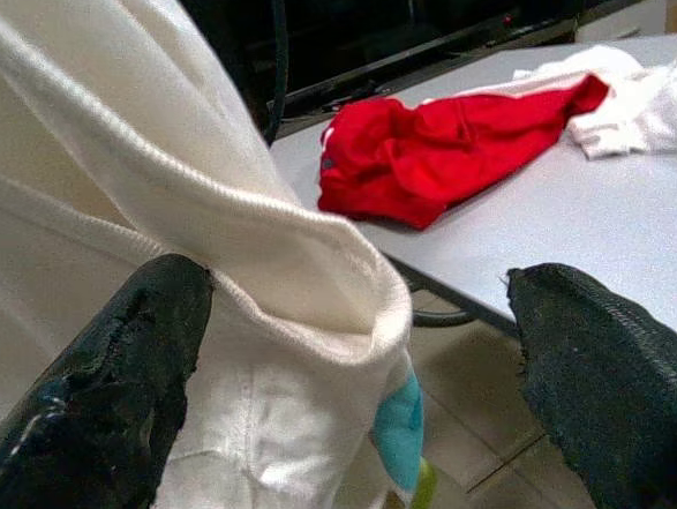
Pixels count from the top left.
Q: How far into the scene is pixel (459, 146), counting from the camera, in mm?
A: Roughly 474 mm.
Q: Is pixel (228, 305) less than 40 mm away from where the picture was taken? (Y/N)
A: N
Q: Can you tell how far pixel (489, 465) is from the camera, in mm?
A: Estimated at 941 mm.
Q: Using depth, how far is pixel (228, 305) from pixel (108, 263), in mm?
A: ~27 mm
Q: How far away from the viewer does pixel (583, 74) sit, in mm?
A: The camera is 575 mm from pixel (583, 74).
Q: Please determine how far apart pixel (459, 146) and pixel (336, 271) are. (Unit: mm)
A: My estimate is 408 mm.
Q: If you stretched a string from pixel (24, 203) straight to pixel (489, 465), how long would it be, in mm?
A: Roughly 1027 mm in a straight line.
